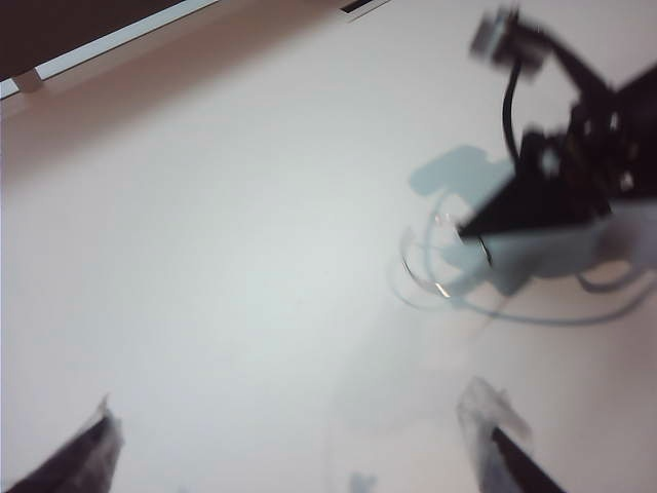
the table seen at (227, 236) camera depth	35.5 cm
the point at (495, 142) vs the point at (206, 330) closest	the point at (206, 330)
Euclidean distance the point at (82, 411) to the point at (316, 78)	35.2 cm
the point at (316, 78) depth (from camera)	46.8 cm
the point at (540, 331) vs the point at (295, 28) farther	the point at (295, 28)
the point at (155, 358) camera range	29.8 cm
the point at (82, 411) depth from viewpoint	28.0 cm
